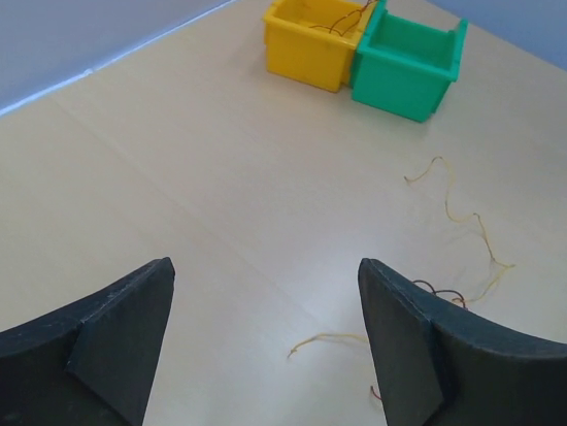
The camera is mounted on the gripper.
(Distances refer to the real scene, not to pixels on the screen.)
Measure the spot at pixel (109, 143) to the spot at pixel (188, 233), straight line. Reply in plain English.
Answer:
From the spot at pixel (109, 143) to the spot at pixel (188, 233) it is 149 millimetres.
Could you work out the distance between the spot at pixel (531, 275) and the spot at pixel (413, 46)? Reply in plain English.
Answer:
The distance of the spot at pixel (531, 275) from the spot at pixel (413, 46) is about 371 millimetres.
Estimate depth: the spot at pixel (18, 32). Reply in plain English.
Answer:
From where the picture was taken, the spot at pixel (18, 32) is about 428 millimetres away.
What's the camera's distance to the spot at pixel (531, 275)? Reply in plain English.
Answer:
From where the picture was taken, the spot at pixel (531, 275) is about 414 millimetres away.
